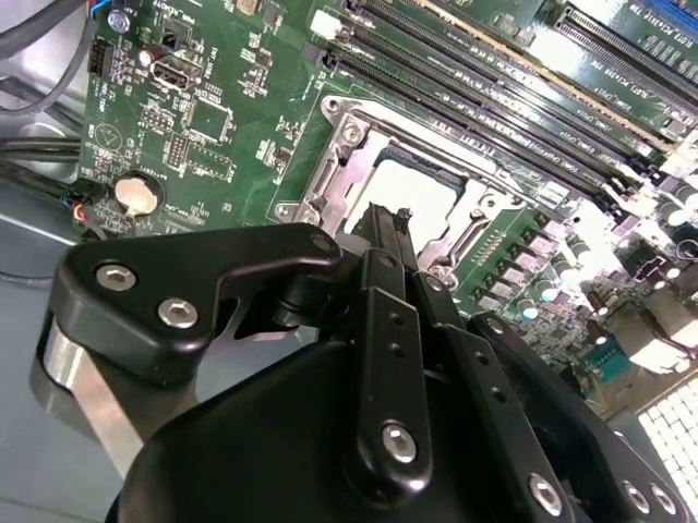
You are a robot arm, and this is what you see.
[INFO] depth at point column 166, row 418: 6.7 cm
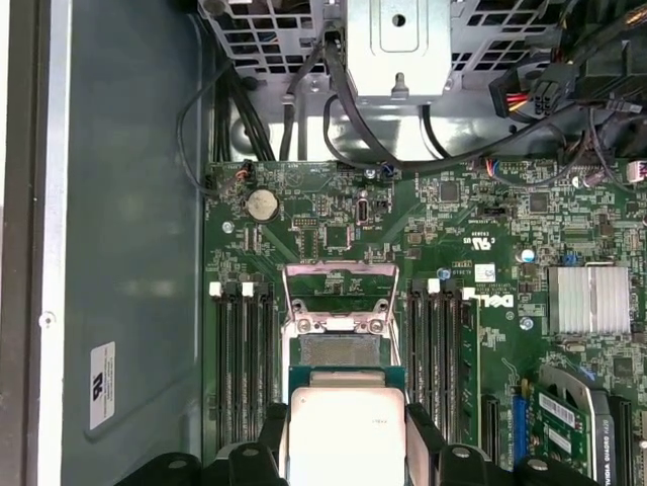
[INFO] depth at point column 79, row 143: 12.8 cm
